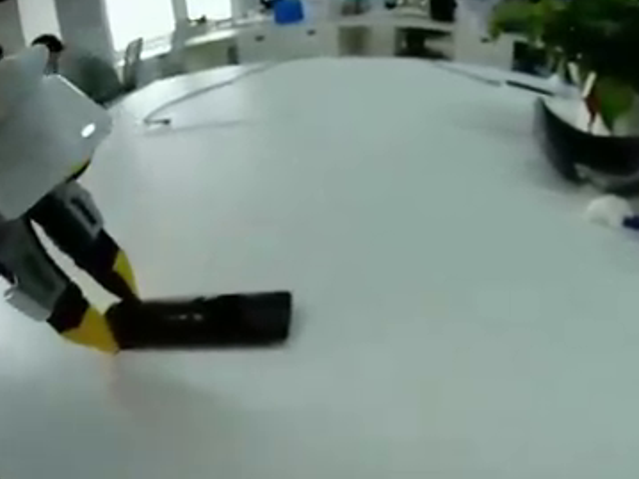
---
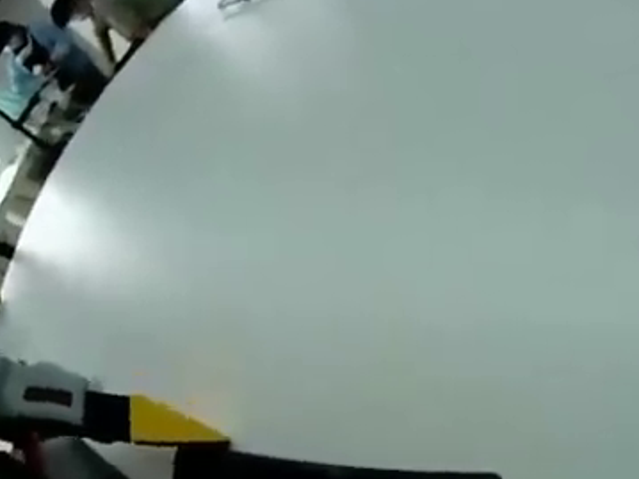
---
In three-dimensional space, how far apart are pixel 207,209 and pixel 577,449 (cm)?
25.9
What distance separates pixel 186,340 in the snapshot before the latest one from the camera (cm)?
23.7
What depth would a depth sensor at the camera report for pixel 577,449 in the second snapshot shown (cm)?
9.5
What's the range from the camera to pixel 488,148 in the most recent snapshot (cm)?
17.7
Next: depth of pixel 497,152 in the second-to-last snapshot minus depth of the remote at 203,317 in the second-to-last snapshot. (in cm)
19.9
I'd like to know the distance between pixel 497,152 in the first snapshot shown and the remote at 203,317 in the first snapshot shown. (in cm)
39.7
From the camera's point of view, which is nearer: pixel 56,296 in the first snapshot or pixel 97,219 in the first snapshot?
pixel 56,296 in the first snapshot
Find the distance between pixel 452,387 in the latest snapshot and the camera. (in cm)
13.1
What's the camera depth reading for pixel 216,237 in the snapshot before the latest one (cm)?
33.7
